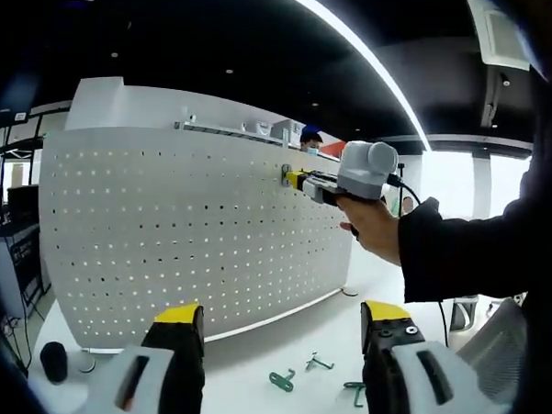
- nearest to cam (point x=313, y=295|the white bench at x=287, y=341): the white bench at x=287, y=341
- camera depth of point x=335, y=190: 26 centimetres
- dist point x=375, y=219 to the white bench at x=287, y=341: 28 centimetres
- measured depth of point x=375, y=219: 24 centimetres
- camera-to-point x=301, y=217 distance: 41 centimetres
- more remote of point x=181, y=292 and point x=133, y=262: point x=181, y=292
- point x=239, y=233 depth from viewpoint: 32 centimetres
